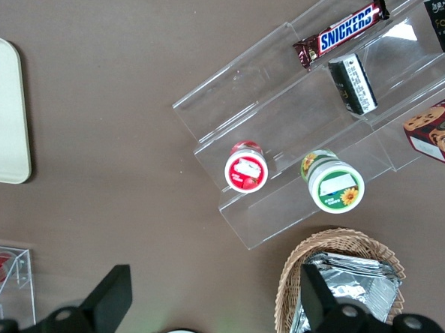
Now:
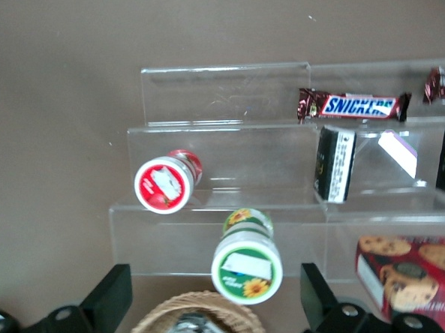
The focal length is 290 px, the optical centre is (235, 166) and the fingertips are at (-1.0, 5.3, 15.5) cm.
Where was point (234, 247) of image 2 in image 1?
[319, 179]
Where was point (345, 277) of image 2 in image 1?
[409, 158]
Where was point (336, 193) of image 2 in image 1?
[367, 104]
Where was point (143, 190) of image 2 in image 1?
[235, 182]
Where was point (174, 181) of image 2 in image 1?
[252, 164]
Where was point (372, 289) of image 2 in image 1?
[432, 152]
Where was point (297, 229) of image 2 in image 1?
[354, 147]
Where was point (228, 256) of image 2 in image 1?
[320, 186]
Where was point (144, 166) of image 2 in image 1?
[226, 166]
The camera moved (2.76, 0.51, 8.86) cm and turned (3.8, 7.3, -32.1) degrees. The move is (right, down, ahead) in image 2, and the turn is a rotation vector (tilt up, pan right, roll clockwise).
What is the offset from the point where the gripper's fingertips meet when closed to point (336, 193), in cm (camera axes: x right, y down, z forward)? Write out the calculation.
In image 1: (367, 104)
Lens distortion: small
With the camera's turn undone = (367, 104) rotated by (-3.8, -7.3, 32.1) degrees = (333, 191)
Parallax in x = 333 - 336 = -3 px, too small to triangulate
Depth ~ 30.1 cm
Right of the camera = (x - centre x) * depth / focal length = (336 - 235) * 30.1 / 290 = 10.5 cm
Down from the camera = (y - centre y) * depth / focal length = (193 - 166) * 30.1 / 290 = 2.8 cm
Offset = (right, down, depth) - fingertips = (10.5, 2.8, 30.1) - (-1.0, 5.3, 15.5) = (11.5, -2.5, 14.6) cm
If I closed now, would that point be between the fingertips? no
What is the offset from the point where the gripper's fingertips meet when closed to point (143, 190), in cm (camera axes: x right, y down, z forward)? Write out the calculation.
In image 1: (235, 182)
Lens distortion: small
With the camera's turn undone = (235, 182) rotated by (-3.8, -7.3, 32.1) degrees = (186, 188)
Parallax in x = 186 - 143 = 43 px
Pixels from centre = 186 - 235 = -49 px
Depth = (focal length * move right - pixels from centre * move ahead) / parallax = (290 * 2.76 - (-49) * 8.86) / 43 = (800.4 - (-434.14)) / 43 = 1234.54 / 43 = 28.7 cm
Right of the camera = (x - centre x) * depth / focal length = (143 - 235) * 28.7 / 290 = -9.1 cm
Down from the camera = (y - centre y) * depth / focal length = (190 - 166) * 28.7 / 290 = 2.4 cm
Offset = (right, down, depth) - fingertips = (-9.1, 2.4, 28.7) - (-1.0, 5.3, 15.5) = (-8.1, -2.9, 13.2) cm
If I closed now, would that point be between the fingertips? no
